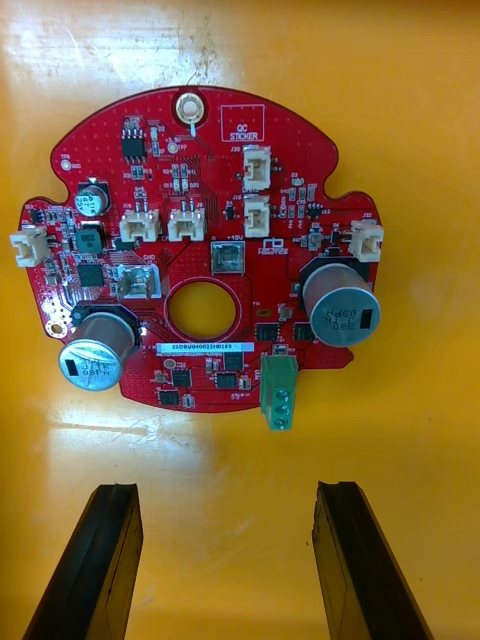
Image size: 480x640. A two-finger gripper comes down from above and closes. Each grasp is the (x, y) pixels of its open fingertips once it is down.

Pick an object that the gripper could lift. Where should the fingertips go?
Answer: [[260, 271], [411, 278]]

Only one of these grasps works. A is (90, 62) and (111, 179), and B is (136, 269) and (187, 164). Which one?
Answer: B

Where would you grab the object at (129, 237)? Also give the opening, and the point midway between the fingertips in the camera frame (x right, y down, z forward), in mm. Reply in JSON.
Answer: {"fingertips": [[158, 160], [166, 273]], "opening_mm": 27, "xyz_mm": [-16, -21, 93]}

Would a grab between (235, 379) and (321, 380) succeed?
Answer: Yes

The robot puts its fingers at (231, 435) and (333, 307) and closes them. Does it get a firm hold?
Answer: No

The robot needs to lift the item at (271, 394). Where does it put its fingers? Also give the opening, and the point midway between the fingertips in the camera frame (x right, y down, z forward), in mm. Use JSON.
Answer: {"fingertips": [[224, 376], [326, 389]], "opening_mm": 31, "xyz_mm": [13, 21, 116]}

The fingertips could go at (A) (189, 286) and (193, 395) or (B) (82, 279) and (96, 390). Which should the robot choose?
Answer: B

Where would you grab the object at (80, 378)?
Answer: [[35, 308], [168, 367]]

